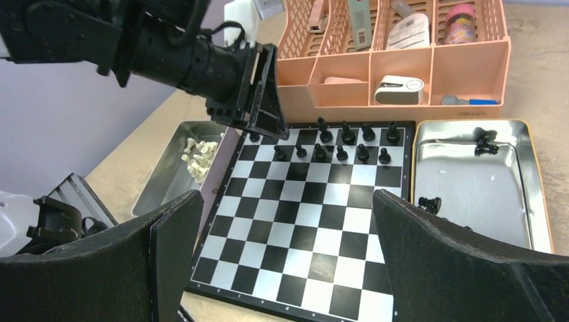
Distance from the fingertips to the black pawn at 327,137: 11.7 inches.
To line up with the silver tray at 486,186, the gripper must shift right.
From where the picture was taken, the silver tray at 486,186 is about 13.5 inches away.
